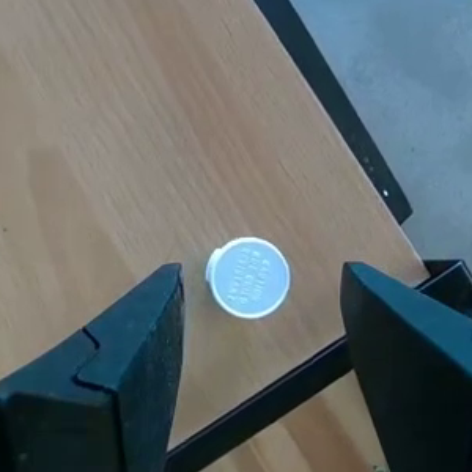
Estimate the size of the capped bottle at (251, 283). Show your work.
True span ≈ 2.6 cm
Opposite edges: (230, 241), (267, 314)
Span in the image = √((267 - 230)² + (314 - 241)²) = 82 px
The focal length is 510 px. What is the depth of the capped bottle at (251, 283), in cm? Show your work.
Depth = focal length · true span / span in the image = 510 · 2.6 / 82 = 16.2 cm
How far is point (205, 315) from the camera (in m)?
0.224
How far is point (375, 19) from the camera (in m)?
1.298
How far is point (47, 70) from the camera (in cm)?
23.4
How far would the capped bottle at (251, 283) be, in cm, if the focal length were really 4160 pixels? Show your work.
Depth = focal length · true span / span in the image = 4160 · 2.6 / 82 = 131.9 cm
